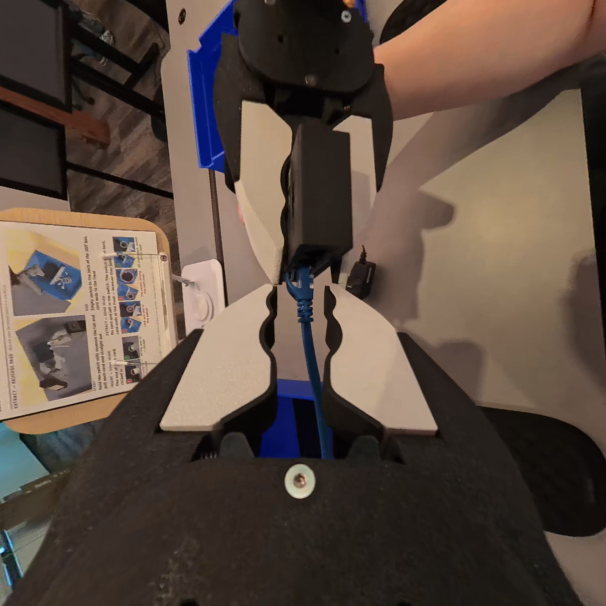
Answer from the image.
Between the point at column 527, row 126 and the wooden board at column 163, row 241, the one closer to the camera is the point at column 527, row 126.
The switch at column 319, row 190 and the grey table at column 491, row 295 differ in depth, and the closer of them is the switch.
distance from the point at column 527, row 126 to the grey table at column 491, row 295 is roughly 7.5 inches
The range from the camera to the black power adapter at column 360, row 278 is 14.8 inches.
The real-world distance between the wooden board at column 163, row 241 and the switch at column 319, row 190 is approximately 18.6 inches.
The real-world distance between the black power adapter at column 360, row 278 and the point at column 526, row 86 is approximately 10.1 inches.
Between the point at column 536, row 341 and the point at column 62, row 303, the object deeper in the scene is the point at column 62, row 303.
